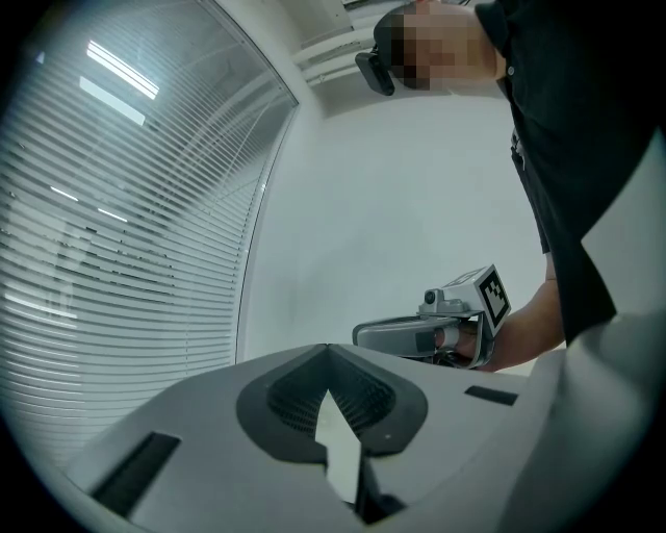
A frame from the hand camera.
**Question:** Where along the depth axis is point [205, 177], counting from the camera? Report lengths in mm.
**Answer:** 369 millimeters.

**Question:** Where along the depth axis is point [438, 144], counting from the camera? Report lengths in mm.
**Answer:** 570 millimeters.

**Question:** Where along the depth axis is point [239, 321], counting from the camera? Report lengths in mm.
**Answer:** 491 millimeters.

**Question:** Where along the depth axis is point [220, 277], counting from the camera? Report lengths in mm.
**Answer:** 436 millimeters.

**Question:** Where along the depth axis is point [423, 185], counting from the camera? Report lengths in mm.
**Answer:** 557 millimeters.

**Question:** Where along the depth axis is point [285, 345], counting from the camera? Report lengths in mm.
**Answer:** 578 millimeters.

